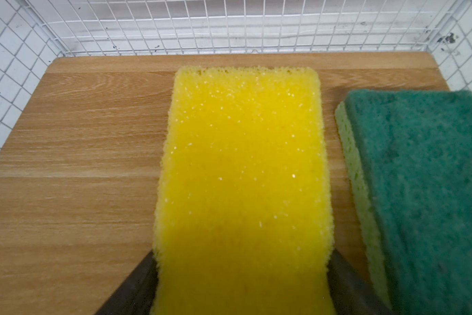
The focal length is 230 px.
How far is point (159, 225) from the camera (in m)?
0.089
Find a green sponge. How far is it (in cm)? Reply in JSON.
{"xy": [448, 189], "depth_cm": 10.2}
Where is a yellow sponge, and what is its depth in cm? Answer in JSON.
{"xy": [243, 154], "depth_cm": 9.7}
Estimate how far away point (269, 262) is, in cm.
8.3
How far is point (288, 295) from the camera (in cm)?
8.0
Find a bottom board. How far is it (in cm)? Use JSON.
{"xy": [58, 172], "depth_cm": 13.4}
